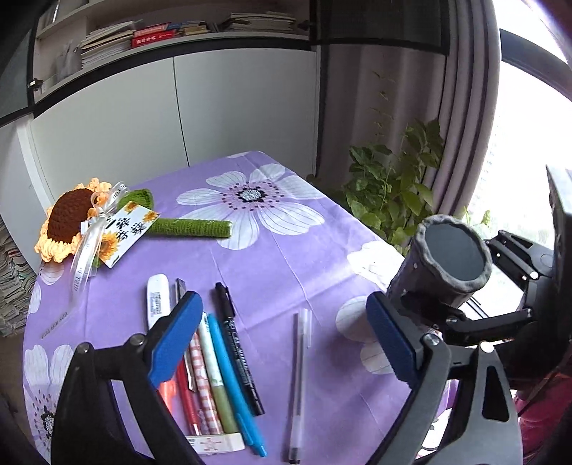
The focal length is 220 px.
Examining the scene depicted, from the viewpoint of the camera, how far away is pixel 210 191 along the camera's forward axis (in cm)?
37.6

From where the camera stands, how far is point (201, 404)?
0.127 m

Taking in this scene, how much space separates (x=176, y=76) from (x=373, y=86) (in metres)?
0.630

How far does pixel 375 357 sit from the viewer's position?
0.163 meters

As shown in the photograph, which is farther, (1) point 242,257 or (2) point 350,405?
(1) point 242,257

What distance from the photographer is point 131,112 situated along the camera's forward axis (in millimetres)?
444

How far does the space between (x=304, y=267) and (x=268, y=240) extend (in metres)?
0.062

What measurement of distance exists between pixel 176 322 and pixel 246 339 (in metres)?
0.114

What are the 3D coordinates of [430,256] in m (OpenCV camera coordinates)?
(0.095, 0.015, 0.122)

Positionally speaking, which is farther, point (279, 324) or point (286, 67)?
point (286, 67)

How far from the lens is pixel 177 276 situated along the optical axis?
0.233 metres

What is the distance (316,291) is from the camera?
22.2 centimetres

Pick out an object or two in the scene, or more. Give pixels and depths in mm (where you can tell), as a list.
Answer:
- clear gel pen (299, 386)
- crocheted sunflower (72, 222)
- purple flowered tablecloth (286, 250): 267 mm

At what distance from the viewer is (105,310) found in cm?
18.4

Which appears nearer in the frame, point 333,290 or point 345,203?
point 333,290

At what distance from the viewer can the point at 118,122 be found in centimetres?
43.5

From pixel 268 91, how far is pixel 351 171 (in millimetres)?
405

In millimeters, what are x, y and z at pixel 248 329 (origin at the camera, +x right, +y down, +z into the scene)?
(-36, 89, 189)
